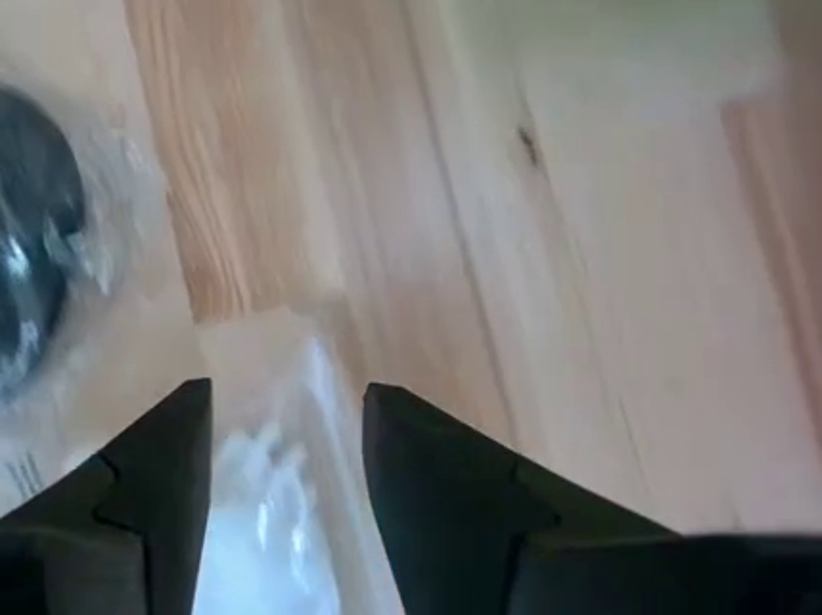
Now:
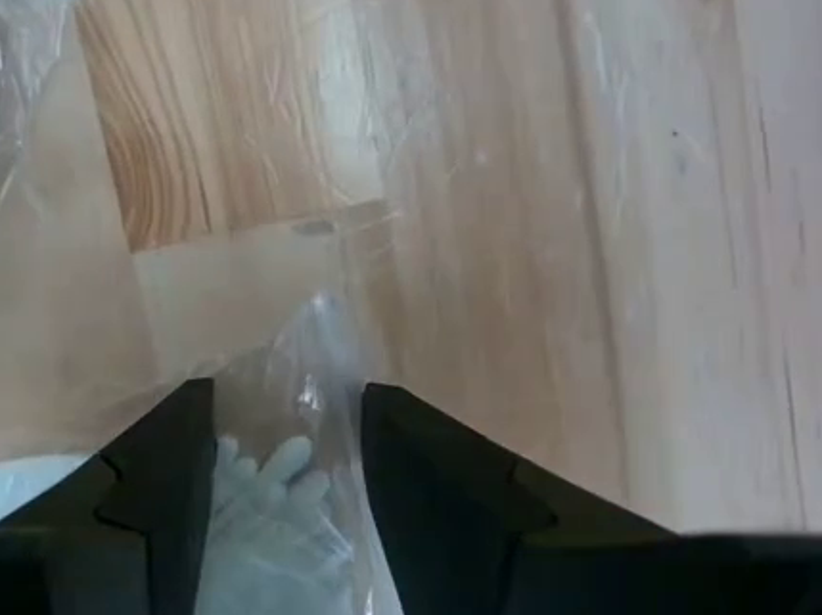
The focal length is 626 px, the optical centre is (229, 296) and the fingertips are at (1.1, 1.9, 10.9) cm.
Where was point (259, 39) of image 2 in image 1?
[270, 205]
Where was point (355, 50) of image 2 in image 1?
[326, 209]
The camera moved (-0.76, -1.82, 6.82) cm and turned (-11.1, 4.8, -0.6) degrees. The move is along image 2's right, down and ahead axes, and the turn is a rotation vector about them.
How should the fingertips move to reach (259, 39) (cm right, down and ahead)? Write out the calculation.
Match in image 1: (270, 205)
Lens distortion: small
With the camera's turn undone = (270, 205) rotated by (11.1, -4.8, 0.6) degrees = (220, 76)
Shift in x = 220 - 259 = -39 px
Pixels from centre = 220 - 229 = -9 px
Depth = (focal length * move right - pixels from centre * move ahead) / shift = (626 * (-0.76) - (-9) * 6.82) / (-39) = (-475.76 - (-61.38)) / (-39) = -414.38 / (-39) = 10.6 cm
Right of the camera = (x - centre x) * depth / focal length = (259 - 229) * 10.6 / 626 = 0.5 cm
Down from the camera = (y - centre y) * depth / focal length = (39 - 296) * 10.6 / 626 = -4.4 cm
From the fingertips = (right, down, depth) - fingertips = (0.5, -4.4, 10.6) - (1.1, 1.9, 10.9) = (-0.6, -6.3, -0.3) cm
Is that point where the fingertips would close? no
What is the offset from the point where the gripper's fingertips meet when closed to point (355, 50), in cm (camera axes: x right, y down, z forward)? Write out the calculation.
Match in image 1: (326, 209)
Lens distortion: small
With the camera's turn undone = (326, 209) rotated by (11.1, -4.8, 0.6) degrees = (278, 83)
Shift in x = 278 - 355 = -77 px
Pixels from centre = 278 - 229 = 49 px
Depth = (focal length * move right - pixels from centre * move ahead) / shift = (626 * (-0.76) - 49 * 6.82) / (-77) = (-475.76 - 334.18) / (-77) = -809.94 / (-77) = 10.5 cm
Right of the camera = (x - centre x) * depth / focal length = (355 - 229) * 10.5 / 626 = 2.1 cm
Down from the camera = (y - centre y) * depth / focal length = (50 - 296) * 10.5 / 626 = -4.1 cm
From the fingertips = (right, down, depth) - fingertips = (2.1, -4.1, 10.5) - (1.1, 1.9, 10.9) = (1.0, -6.0, -0.4) cm
Is that point where the fingertips would close? no
